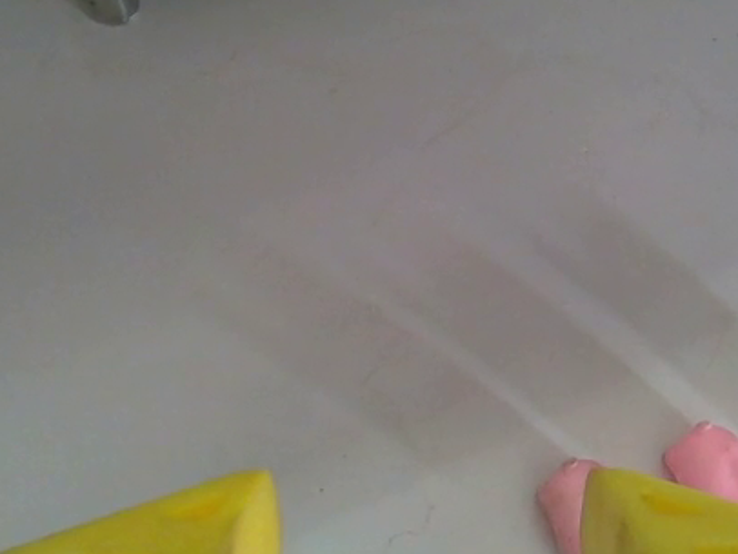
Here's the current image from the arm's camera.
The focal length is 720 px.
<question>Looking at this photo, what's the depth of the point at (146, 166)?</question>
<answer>~279 millimetres</answer>
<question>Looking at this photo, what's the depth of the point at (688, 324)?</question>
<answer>~298 millimetres</answer>
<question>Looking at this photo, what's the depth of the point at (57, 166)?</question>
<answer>~275 millimetres</answer>
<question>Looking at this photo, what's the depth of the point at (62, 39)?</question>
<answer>~283 millimetres</answer>
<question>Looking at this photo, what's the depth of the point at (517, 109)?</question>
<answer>~304 millimetres</answer>
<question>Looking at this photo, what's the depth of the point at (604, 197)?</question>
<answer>~303 millimetres</answer>
